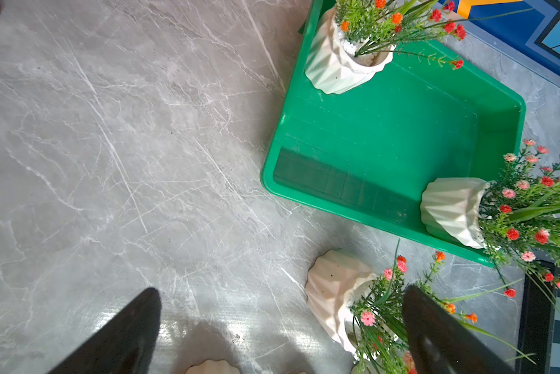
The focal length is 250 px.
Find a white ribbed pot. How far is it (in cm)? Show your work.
Pixel: (333, 74)
Edge pixels: (313, 38), (367, 80)
Apparent size = sqrt((367 - 313)^2 + (80 - 38)^2) = 68 px
True size: about 7.8 cm
Depth = focal length * true size / apparent size = 250 * 7.8 / 68 = 28.7 cm
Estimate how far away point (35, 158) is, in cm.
24.8
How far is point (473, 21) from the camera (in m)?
0.477
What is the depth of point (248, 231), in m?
0.310
